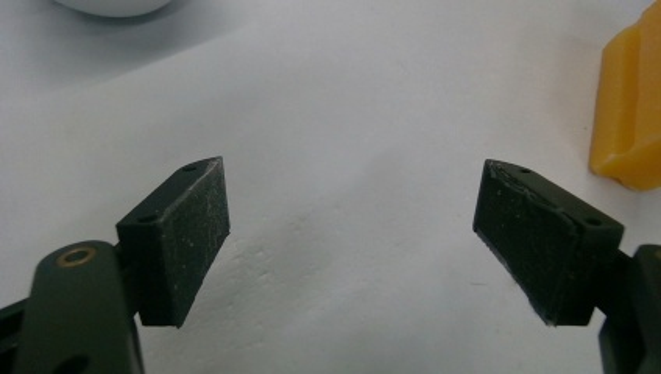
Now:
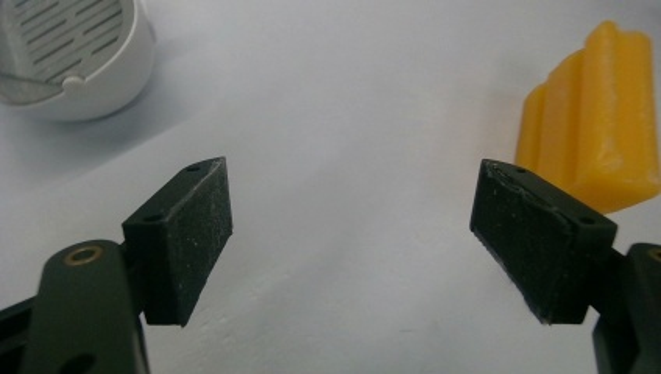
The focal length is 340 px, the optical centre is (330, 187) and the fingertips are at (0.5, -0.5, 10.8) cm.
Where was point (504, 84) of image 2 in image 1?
[579, 29]
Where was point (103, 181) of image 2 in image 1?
[124, 91]
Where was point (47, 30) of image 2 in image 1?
out of view
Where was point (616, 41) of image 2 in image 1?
out of view
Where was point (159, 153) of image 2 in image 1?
[189, 67]
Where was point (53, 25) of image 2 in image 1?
out of view
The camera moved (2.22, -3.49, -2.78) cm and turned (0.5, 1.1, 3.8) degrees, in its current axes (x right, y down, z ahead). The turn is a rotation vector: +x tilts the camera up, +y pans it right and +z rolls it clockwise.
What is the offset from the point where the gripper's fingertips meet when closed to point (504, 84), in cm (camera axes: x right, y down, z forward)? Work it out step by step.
Same point in image 1: (579, 29)
Lens distortion: small
Corrected for the turn = (579, 29) rotated by (-0.5, -1.1, -3.8) degrees = (557, 19)
Parallax in y = 19 - 84 = -65 px
Pixels from centre = 19 - 187 = -168 px
Depth = (focal length · move down - pixels from centre · move ahead) / parallax = (340 · (-3.49) - (-168) · (-2.78)) / (-65) = (-1186.6 - 467.04) / (-65) = -1653.64 / (-65) = 25.4 cm
Right of the camera = (x - centre x) · depth / focal length = (504 - 330) · 25.4 / 340 = 13.0 cm
Down from the camera = (y - centre y) · depth / focal length = (84 - 187) · 25.4 / 340 = -7.7 cm
From the fingertips = (right, down, depth) - fingertips = (13.0, -7.7, 25.4) - (0.5, -0.5, 10.8) = (12.5, -7.2, 14.6) cm
If I closed now, would that point be between the fingertips? no
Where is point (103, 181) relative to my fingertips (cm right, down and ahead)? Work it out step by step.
Same point in image 1: (124, 91)
Lens distortion: small
Corrected for the turn = (124, 91) rotated by (-0.5, -1.1, -3.8) degrees = (110, 107)
Parallax in y = 107 - 181 = -74 px
Pixels from centre = 107 - 187 = -80 px
Depth = (focal length · move down - pixels from centre · move ahead) / parallax = (340 · (-3.49) - (-80) · (-2.78)) / (-74) = (-1186.6 - 222.4) / (-74) = -1409 / (-74) = 19.0 cm
Right of the camera ≈ -12.8 cm
Down from the camera ≈ -0.3 cm
From the fingertips = (right, down, depth) - fingertips = (-12.8, -0.3, 19.0) - (0.5, -0.5, 10.8) = (-13.3, 0.2, 8.2) cm
If I closed now, would that point be between the fingertips? no
